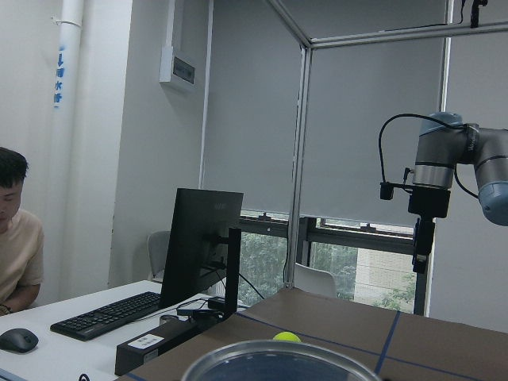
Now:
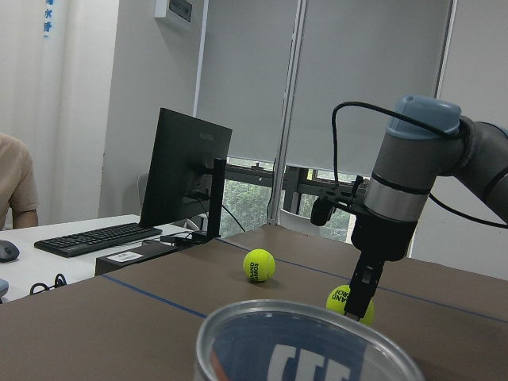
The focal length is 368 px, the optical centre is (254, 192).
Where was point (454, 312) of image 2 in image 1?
out of view
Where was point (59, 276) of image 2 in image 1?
[82, 376]
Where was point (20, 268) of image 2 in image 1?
[40, 359]
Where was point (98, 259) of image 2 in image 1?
[118, 347]
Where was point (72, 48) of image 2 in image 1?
[82, 116]
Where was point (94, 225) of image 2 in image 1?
[108, 298]
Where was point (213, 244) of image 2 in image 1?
[234, 320]
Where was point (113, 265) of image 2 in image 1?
[135, 353]
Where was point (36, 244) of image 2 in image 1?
[52, 327]
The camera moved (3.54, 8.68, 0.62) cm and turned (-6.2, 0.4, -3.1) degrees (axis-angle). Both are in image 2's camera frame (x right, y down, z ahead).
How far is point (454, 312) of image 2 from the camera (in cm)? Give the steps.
In image 1: out of view, so can't triangulate
Depth by eye ≈ 76.7 cm
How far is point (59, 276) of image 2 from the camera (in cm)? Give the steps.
In image 1: (82, 376)
Lens distortion: small
Corrected for the turn = (82, 376) rotated by (6.2, -0.4, 3.1) degrees = (78, 320)
Shift in y = 320 - 276 = 44 px
Pixels from centre = 320 - 192 = 128 px
Depth = (focal length · move down - pixels from centre · move ahead) / shift = (368 · 8.68 - 128 · 0.62) / 44 = (3194.24 - 79.36) / 44 = 3114.88 / 44 = 70.8 cm
